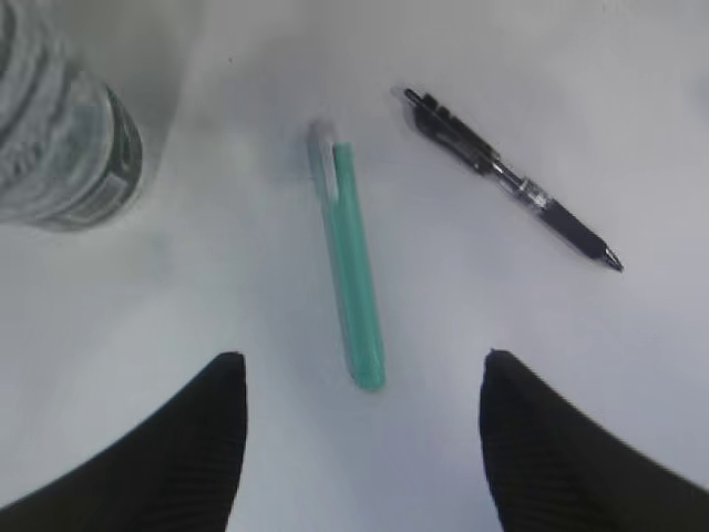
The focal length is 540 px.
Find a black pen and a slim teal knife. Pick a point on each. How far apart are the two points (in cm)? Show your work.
Black pen: pixel (504, 183), depth: about 28.0 cm
Slim teal knife: pixel (352, 267), depth: about 25.6 cm
Offset in the image plane: about 8.8 cm
Depth offset = 28.0 - 25.6 = 2.4 cm
Total distance = sqrt(offset in the image plane^2 + depth offset^2) = sqrt(8.8^2 + 2.4^2) = 9.1 cm
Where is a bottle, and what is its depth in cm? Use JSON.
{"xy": [61, 145], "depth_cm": 13.5}
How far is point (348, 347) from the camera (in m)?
0.262
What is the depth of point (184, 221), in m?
0.248
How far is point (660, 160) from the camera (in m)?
0.303
